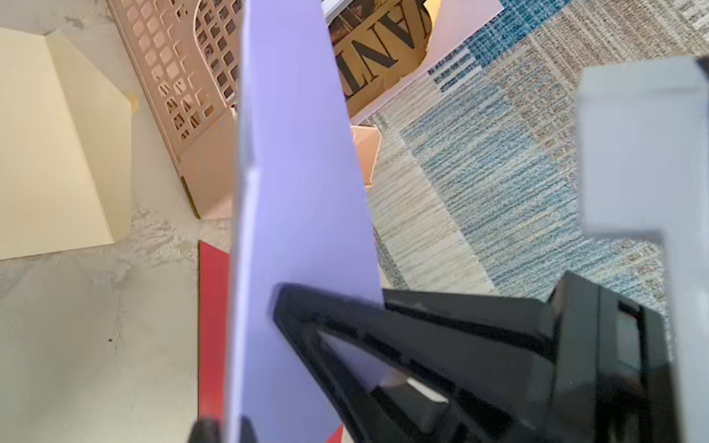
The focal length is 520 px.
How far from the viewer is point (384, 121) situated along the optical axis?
81.5cm

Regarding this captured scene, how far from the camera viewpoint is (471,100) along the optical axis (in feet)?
2.474

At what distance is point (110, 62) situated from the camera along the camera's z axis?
0.508m

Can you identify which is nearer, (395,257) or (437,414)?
(437,414)

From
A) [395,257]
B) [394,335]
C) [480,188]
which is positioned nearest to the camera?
[394,335]

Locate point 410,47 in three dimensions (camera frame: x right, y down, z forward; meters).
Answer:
(0.064, -0.203, 0.652)

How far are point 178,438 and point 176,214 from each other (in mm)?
190

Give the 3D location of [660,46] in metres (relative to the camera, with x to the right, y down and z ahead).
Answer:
(0.329, -0.188, 0.656)

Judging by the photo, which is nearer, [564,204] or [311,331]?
[311,331]

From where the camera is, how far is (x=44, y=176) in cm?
37.8

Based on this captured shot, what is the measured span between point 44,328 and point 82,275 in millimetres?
52

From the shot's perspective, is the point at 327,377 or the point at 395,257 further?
the point at 395,257

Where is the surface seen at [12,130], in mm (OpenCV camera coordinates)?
(-282, -68, 372)

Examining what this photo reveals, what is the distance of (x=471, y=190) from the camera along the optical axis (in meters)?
0.774

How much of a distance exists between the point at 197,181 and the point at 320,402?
1.176 ft

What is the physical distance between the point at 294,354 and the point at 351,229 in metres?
0.044

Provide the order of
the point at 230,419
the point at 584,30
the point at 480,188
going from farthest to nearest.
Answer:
the point at 480,188 → the point at 584,30 → the point at 230,419

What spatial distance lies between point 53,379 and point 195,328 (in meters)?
0.136

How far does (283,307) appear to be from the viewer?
17.1 centimetres

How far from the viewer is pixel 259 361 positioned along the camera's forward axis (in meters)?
0.172

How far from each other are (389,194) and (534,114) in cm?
22.3

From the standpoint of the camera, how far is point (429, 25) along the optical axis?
630 millimetres

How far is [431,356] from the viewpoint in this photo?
16.1 cm
